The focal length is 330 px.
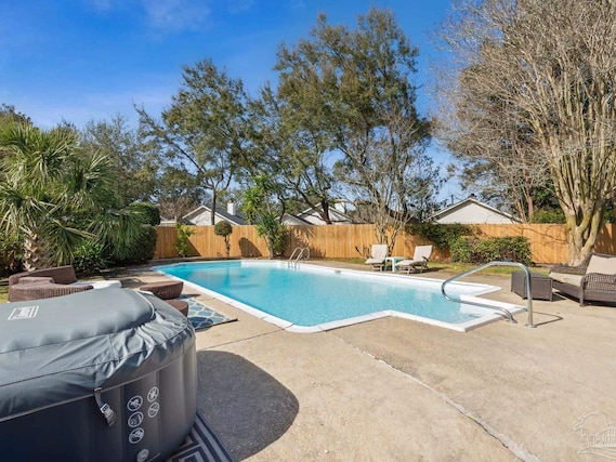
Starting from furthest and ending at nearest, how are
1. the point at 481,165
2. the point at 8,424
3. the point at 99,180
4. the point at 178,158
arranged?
the point at 178,158 > the point at 481,165 > the point at 99,180 > the point at 8,424

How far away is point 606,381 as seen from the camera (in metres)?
3.19

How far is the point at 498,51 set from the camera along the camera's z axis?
9.93 metres

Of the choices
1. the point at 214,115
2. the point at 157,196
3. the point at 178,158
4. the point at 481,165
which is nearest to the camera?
the point at 481,165

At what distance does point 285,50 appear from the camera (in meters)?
18.5

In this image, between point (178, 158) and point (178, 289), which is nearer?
point (178, 289)

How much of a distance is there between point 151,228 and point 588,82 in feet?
56.5

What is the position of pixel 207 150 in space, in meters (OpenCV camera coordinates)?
(-6.16, -4.89, 20.15)

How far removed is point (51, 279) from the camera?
523cm

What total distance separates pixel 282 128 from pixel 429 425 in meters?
18.2

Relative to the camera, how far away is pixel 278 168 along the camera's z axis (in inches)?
800

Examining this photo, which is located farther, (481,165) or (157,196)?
(157,196)

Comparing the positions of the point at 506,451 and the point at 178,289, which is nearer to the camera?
the point at 506,451

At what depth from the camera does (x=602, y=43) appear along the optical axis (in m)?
8.65

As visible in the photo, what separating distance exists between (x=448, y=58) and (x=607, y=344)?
33.2ft

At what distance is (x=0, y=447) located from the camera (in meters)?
1.51

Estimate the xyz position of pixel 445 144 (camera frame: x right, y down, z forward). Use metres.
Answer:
(5.53, -3.49, 13.29)

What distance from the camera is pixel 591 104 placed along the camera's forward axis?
31.9 ft

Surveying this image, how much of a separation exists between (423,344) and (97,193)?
7.91 m

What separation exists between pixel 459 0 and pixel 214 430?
1274cm

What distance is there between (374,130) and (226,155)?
945 centimetres

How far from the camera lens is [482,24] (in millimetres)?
10182

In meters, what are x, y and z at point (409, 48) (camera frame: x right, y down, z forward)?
(5.24, -9.44, 17.01)
